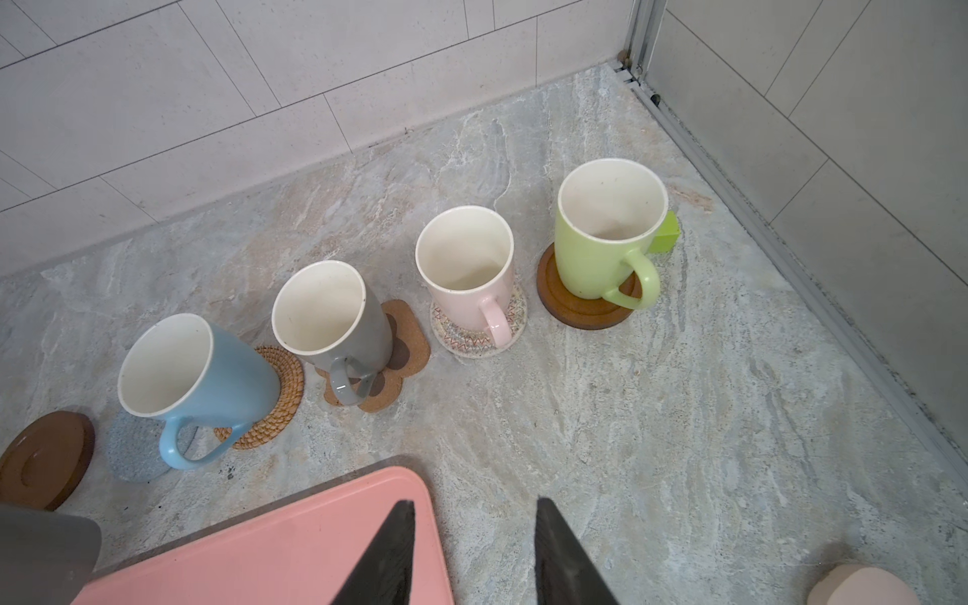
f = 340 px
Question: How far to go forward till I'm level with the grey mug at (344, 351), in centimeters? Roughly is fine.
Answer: Roughly 17 cm.

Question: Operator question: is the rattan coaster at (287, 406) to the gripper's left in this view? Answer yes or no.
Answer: yes

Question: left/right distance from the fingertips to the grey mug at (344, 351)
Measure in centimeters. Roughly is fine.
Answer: Something like 10 cm left.

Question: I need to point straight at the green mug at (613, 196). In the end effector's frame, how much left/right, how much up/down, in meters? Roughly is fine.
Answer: Go 0.13 m right and 0.05 m up.

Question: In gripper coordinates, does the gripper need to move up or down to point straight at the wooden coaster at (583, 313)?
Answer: It's down in the gripper's frame.

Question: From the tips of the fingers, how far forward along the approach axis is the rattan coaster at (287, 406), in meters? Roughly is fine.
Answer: 0.22 m more.

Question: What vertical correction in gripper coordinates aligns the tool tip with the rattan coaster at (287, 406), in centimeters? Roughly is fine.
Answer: It's 15 cm down in the gripper's frame.

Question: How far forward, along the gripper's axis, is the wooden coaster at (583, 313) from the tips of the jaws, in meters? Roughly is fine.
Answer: Looks like 0.25 m.

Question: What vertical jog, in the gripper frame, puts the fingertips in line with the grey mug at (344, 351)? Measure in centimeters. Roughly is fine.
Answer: It's 5 cm down in the gripper's frame.

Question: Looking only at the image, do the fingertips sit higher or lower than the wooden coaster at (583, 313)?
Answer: In the image, the fingertips appear lower than the wooden coaster at (583, 313).

